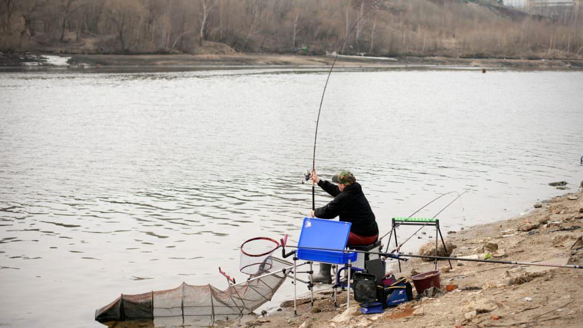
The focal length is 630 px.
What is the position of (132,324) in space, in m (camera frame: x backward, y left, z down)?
(-6.70, 1.70, 1.72)

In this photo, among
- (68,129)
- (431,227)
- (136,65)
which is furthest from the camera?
(136,65)

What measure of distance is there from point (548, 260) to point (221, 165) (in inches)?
444

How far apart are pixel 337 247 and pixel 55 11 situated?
6921 cm

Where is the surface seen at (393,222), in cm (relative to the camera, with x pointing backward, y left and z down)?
(-703, -114, 66)

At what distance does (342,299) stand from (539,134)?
64.2 ft

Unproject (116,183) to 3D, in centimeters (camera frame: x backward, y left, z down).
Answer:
(-1441, 403, 45)

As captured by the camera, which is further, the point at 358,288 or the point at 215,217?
the point at 215,217

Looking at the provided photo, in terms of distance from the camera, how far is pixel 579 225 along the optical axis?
28.4 ft

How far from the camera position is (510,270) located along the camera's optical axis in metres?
6.46

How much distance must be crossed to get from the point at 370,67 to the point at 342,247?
228 feet

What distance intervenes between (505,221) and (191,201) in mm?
6039

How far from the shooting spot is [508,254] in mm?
7898

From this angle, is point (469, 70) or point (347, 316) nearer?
point (347, 316)

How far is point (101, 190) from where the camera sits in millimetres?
13672

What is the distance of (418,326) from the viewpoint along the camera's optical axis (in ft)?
17.2

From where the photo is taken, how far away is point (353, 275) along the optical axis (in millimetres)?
6180

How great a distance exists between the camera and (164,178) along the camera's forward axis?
15.1 meters

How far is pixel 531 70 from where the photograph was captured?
259 ft

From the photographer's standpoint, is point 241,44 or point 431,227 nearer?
point 431,227

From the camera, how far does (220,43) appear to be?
249 ft

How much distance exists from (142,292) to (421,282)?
3.57 meters

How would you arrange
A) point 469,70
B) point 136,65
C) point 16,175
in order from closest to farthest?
point 16,175, point 136,65, point 469,70
